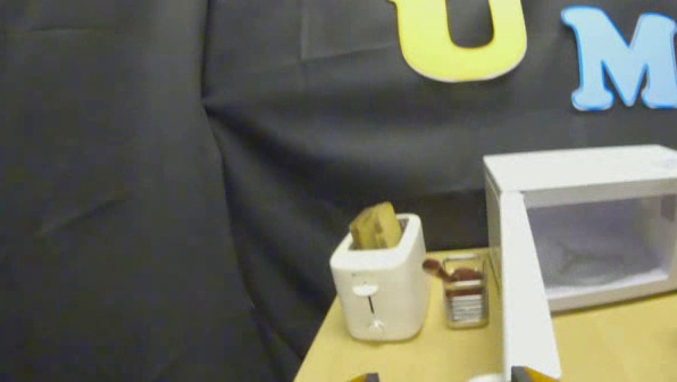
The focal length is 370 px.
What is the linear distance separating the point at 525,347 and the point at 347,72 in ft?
2.528

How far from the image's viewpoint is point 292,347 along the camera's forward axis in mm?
1023

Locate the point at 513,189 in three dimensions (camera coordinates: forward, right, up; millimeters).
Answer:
(464, 243, 5)

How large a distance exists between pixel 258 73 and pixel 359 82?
256 millimetres

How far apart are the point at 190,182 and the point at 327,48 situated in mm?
469

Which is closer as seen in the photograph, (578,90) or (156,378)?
(156,378)

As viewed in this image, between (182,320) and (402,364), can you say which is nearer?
(402,364)

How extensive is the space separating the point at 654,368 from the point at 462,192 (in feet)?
1.929

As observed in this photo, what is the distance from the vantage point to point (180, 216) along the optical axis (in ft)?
2.500

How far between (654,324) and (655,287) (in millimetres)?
97

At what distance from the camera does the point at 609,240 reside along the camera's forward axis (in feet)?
2.034

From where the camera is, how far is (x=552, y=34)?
2.306 feet

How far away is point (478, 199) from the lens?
0.793 metres

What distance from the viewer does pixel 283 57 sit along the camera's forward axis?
2.732ft

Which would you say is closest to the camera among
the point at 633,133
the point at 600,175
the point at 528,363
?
the point at 528,363

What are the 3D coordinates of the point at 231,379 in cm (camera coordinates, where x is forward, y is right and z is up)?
(77.3, -30.4, -50.9)

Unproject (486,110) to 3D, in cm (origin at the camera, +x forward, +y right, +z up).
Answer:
(78.4, 33.7, 22.1)

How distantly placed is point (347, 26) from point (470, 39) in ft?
0.971

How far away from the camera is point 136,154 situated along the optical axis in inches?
26.53

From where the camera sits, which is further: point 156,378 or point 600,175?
point 156,378

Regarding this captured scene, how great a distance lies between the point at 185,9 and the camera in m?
0.765

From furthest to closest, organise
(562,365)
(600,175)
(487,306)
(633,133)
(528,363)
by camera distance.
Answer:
(633,133) > (487,306) > (600,175) > (562,365) > (528,363)

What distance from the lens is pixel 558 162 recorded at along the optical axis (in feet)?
1.957
